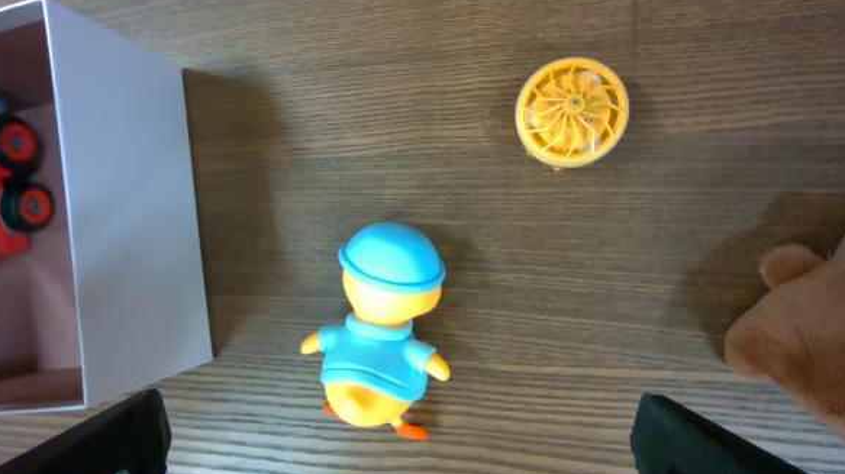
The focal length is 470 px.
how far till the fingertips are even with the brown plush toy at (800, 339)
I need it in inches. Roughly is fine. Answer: 3
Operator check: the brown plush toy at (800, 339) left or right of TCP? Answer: right
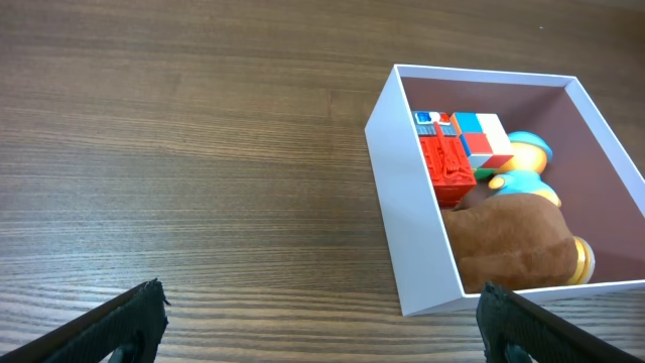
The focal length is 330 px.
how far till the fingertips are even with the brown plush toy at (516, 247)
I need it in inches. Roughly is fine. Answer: 5
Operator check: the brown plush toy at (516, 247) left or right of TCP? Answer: right
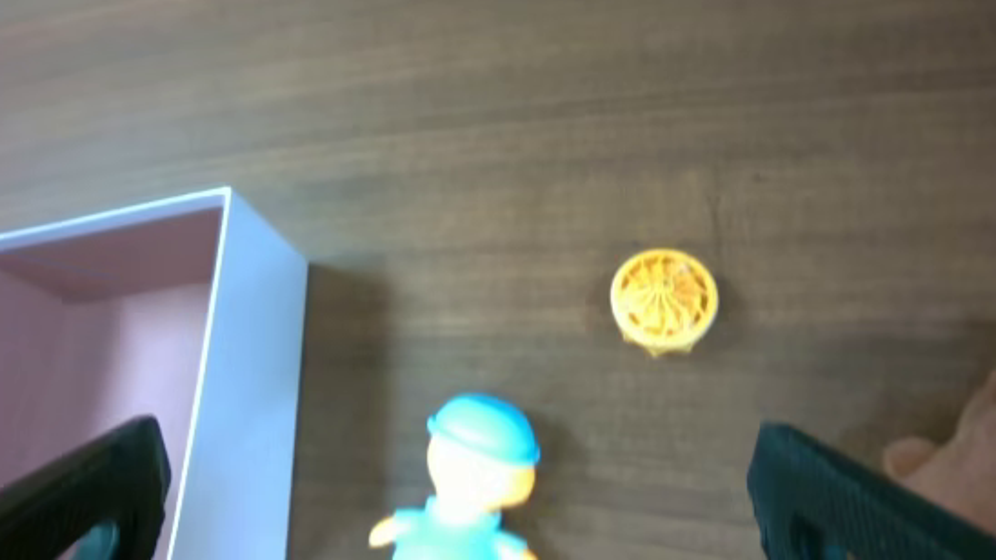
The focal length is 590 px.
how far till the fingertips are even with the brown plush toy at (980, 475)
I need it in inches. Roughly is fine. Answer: 3
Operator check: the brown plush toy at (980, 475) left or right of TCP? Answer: right
